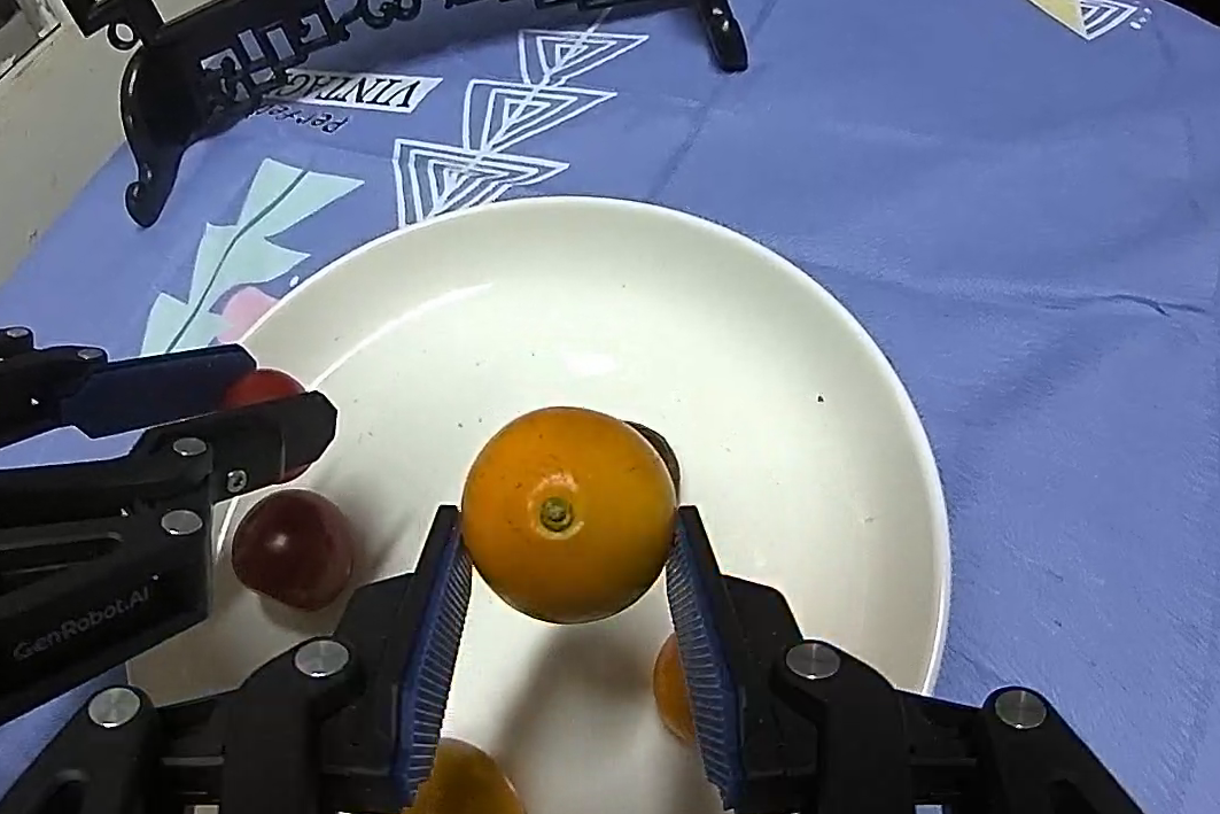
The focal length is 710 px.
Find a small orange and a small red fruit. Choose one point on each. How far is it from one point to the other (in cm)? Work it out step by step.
Small orange: pixel (568, 501), depth ≈ 10.2 cm
Small red fruit: pixel (294, 542), depth ≈ 19.1 cm
Offset in the image plane ≈ 8.8 cm
Depth offset = 19.1 - 10.2 = 8.9 cm
Total distance = √(offset in the image plane² + depth offset²) = √(8.8² + 8.9²) = 12.5 cm
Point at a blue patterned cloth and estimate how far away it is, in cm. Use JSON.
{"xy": [1129, 263], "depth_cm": 21.4}
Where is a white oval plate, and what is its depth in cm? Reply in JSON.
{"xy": [453, 325], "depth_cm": 26.0}
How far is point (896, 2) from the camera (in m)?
0.353
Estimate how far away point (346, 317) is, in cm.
25.9
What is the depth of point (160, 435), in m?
0.123
